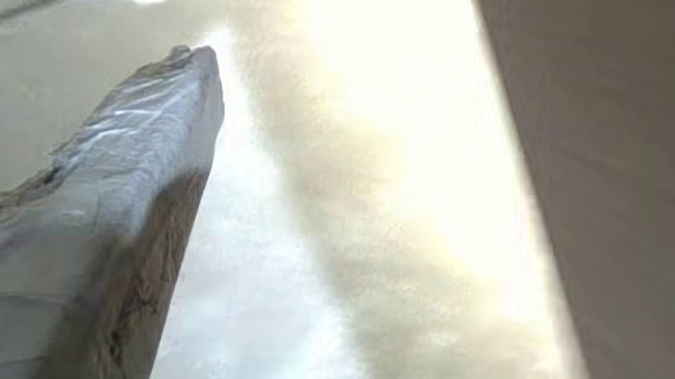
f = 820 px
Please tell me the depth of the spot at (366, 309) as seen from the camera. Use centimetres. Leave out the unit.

56.8

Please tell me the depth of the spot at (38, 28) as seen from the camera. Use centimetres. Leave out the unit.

47.2

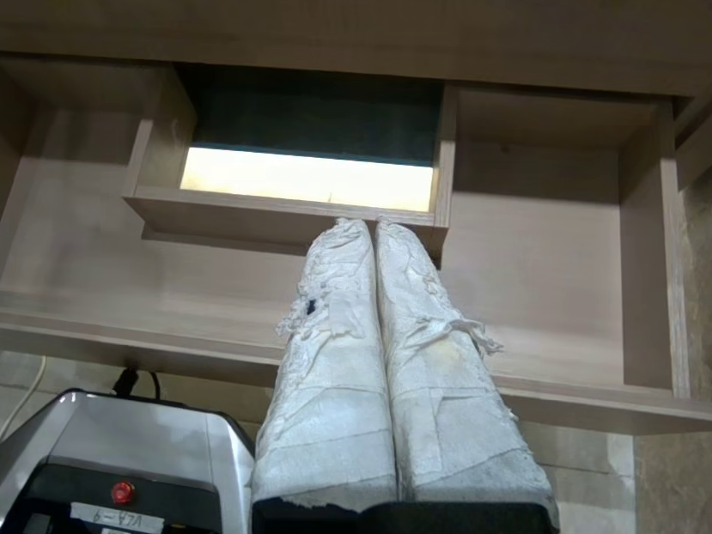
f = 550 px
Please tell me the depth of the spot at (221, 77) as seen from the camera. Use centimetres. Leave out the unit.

90.8

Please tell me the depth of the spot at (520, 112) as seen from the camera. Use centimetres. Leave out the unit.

75.2

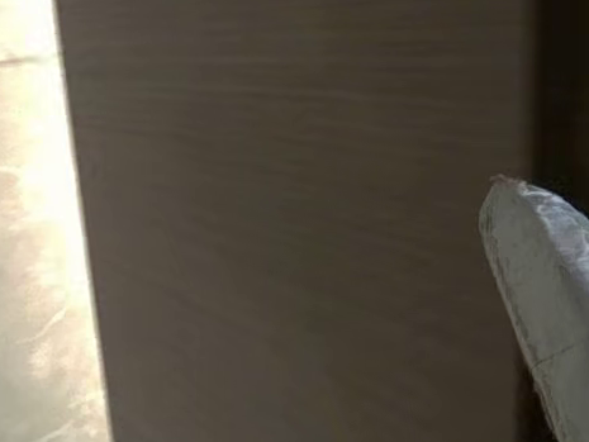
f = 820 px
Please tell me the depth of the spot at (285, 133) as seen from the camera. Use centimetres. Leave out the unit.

26.5

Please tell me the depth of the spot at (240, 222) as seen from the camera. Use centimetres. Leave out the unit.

29.8

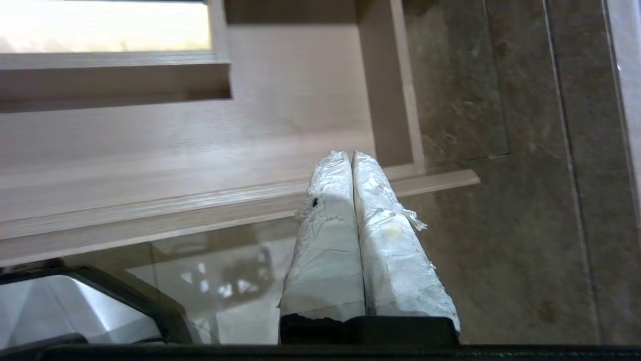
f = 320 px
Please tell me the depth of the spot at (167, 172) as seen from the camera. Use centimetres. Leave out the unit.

50.0

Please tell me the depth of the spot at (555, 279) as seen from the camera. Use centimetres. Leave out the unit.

40.9

